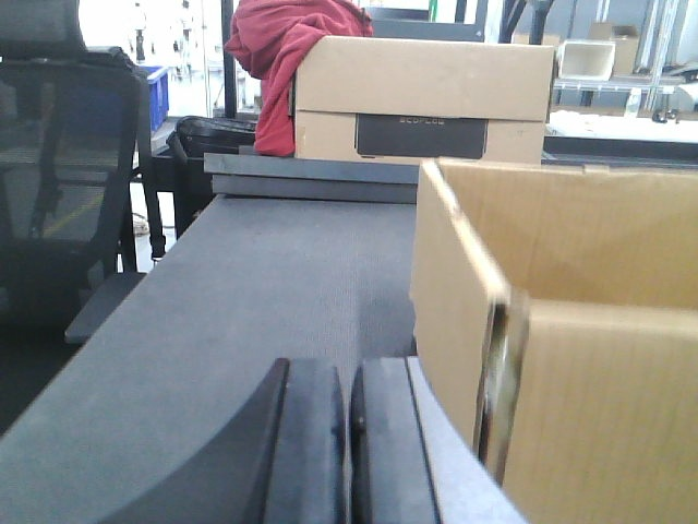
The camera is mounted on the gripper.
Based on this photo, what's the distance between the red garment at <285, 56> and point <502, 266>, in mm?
about 581 mm

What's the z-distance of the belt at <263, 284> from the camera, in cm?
about 68.4 cm

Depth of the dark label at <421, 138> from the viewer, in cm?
about 97.5 cm

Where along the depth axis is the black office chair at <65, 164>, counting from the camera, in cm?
about 104.6 cm

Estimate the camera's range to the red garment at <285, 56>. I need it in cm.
about 93.2 cm

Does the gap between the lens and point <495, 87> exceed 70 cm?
yes

